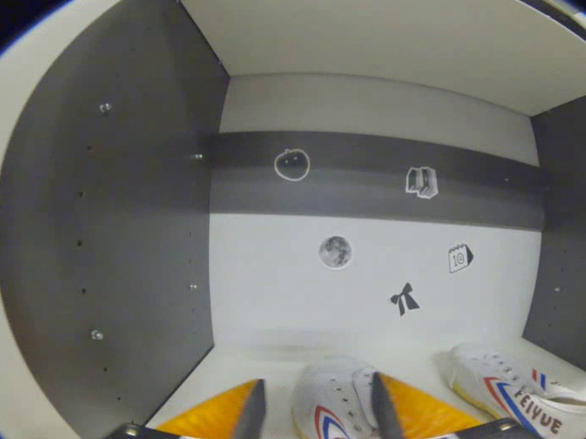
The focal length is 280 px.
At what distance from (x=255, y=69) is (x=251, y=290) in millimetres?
357

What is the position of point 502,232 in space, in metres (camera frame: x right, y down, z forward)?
(0.316, 0.013, 0.320)

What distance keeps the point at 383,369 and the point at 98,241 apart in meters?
0.35

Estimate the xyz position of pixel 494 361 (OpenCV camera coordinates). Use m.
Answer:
(0.242, 0.188, 0.213)

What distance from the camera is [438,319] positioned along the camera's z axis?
32.8cm

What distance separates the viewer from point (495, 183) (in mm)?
321

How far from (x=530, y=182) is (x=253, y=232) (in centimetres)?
45.2

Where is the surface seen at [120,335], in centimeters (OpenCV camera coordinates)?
(-13.9, 9.7, 16.2)

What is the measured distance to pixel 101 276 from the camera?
15.2 cm

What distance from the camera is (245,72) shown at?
344 mm

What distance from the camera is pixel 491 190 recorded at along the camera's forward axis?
1.056 feet

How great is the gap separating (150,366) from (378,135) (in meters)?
0.40

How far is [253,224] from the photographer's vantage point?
343 millimetres

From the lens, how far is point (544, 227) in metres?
0.30

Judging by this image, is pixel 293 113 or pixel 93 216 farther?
pixel 293 113

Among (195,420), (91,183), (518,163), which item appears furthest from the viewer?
(518,163)

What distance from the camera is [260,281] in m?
0.34

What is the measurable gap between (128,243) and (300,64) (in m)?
0.33

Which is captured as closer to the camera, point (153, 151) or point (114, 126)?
point (114, 126)

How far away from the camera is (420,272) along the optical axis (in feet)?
1.08

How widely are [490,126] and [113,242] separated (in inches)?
19.85

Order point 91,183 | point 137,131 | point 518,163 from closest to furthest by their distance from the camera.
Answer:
point 91,183 → point 137,131 → point 518,163

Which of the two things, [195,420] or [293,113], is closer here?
[195,420]
